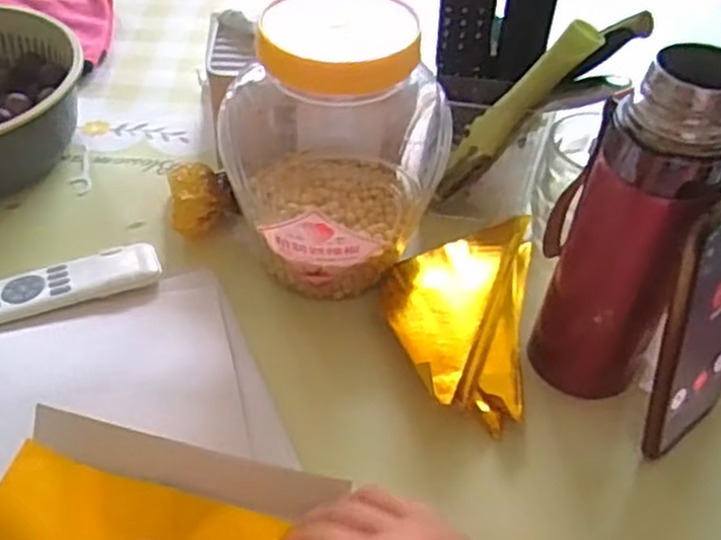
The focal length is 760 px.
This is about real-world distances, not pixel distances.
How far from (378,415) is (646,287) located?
0.175 metres

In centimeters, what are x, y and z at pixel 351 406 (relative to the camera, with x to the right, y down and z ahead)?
(-0.7, 8.9, 49.1)

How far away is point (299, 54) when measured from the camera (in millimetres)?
455

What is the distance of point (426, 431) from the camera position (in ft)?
1.565

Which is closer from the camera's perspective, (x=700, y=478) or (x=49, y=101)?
(x=700, y=478)

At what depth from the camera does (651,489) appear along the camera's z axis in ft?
1.527

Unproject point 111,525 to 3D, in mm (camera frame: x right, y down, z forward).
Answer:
(-137, 140, 399)

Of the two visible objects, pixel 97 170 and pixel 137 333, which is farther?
pixel 97 170

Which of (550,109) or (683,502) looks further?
(550,109)

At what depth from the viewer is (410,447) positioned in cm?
46.9

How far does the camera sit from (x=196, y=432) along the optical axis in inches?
17.74

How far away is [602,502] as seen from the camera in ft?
1.500

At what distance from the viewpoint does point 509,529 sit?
439mm

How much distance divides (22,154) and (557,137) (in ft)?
1.402

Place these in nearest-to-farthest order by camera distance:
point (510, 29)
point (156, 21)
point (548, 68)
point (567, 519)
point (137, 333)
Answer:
point (567, 519)
point (137, 333)
point (548, 68)
point (510, 29)
point (156, 21)

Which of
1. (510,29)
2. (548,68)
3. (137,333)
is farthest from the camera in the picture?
(510,29)

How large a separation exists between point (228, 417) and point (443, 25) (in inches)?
14.25

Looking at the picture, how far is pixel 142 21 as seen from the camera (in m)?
0.824

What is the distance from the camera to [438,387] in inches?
18.30

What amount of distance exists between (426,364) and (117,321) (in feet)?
0.693

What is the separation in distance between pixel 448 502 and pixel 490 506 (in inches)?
0.94

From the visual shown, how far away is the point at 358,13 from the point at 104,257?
0.812 ft

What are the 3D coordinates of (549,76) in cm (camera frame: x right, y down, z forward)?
(12.9, -13.4, 54.8)
